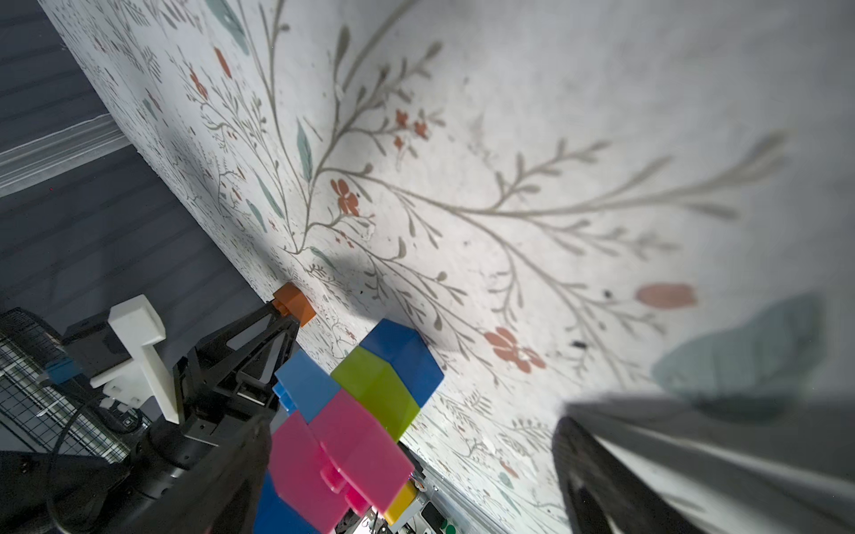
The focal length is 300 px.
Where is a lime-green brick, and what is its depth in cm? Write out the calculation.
Location: (366, 375)
Opposite edges: (346, 357), (411, 421)
Span in pixels = √((411 - 346)² + (421 - 357)²) = 91 px
Real span ≈ 4.2 cm
Depth = focal length · real span / span in pixels = 300 · 4.2 / 91 = 13.8 cm
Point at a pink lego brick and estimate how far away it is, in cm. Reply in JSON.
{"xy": [366, 457], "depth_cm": 10.6}
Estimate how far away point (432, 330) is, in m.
0.129
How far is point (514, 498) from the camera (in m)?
0.201
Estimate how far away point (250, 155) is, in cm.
15.7
